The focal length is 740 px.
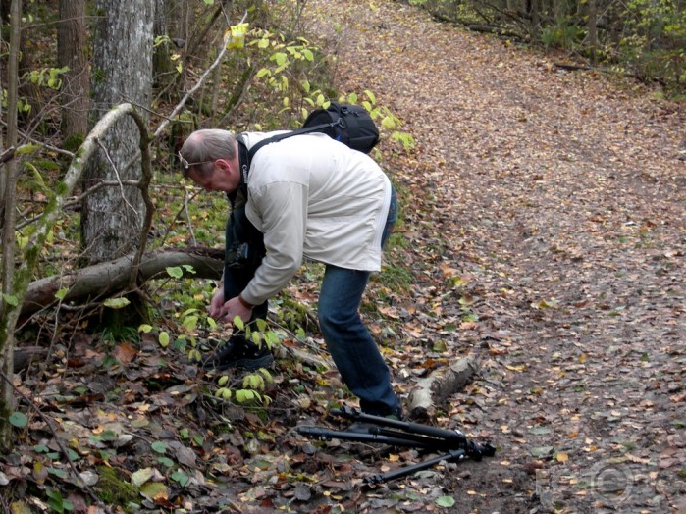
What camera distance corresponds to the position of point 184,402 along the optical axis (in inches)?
173

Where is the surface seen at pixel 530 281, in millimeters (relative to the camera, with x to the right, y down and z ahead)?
(2212, 284, 8735)

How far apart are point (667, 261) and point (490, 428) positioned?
4.81m

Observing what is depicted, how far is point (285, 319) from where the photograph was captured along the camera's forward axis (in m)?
5.78

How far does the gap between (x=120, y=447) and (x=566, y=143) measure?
13811 millimetres

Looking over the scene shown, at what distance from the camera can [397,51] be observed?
73.8 feet

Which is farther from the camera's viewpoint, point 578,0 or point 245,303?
point 578,0

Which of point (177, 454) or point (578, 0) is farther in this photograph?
point (578, 0)

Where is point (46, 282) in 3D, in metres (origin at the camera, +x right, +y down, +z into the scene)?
(-1.72, 0.14, 4.27)

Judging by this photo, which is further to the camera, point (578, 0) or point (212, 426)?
point (578, 0)

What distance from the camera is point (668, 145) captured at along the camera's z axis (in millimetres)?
15465

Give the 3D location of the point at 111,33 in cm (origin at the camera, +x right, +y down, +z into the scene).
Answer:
(-150, -145, 479)

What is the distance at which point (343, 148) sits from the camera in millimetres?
4297

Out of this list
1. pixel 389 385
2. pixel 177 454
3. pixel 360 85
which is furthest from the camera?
pixel 360 85

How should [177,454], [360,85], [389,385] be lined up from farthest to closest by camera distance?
1. [360,85]
2. [389,385]
3. [177,454]

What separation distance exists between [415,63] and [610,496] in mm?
19159

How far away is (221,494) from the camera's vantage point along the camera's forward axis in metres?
3.77

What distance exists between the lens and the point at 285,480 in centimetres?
400

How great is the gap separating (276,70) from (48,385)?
3744 mm

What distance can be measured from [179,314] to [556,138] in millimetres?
12679

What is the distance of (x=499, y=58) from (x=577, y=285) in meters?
15.4

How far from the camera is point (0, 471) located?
3043 mm

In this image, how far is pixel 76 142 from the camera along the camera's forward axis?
25.2ft
